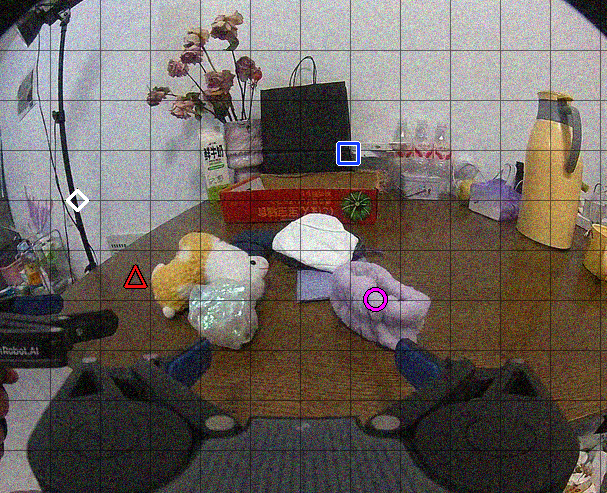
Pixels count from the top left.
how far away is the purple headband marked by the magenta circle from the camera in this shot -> around 21.5cm
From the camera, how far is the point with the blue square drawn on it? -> around 70.3cm
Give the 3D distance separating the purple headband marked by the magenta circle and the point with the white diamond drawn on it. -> around 165.6cm
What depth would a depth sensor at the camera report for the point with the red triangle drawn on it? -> around 40.3cm
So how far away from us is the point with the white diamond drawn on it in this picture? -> around 114.1cm
